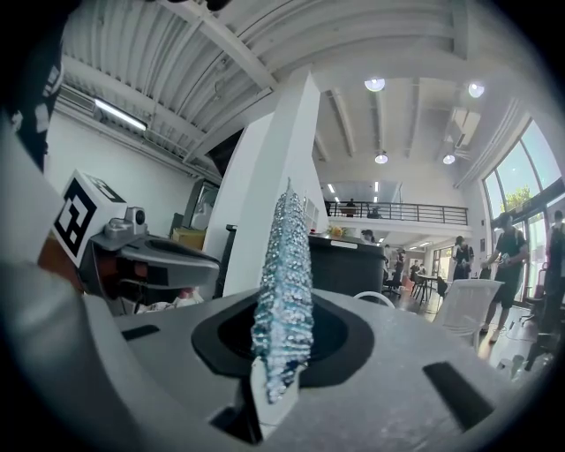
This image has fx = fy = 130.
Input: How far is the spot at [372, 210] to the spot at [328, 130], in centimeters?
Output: 392.0 cm
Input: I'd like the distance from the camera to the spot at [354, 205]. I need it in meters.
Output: 6.123 m
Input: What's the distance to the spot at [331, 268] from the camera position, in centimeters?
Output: 65.3 cm
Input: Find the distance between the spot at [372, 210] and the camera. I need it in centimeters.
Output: 536.7 cm
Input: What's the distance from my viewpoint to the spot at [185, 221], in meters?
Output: 1.977 m
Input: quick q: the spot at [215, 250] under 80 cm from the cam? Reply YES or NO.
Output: NO
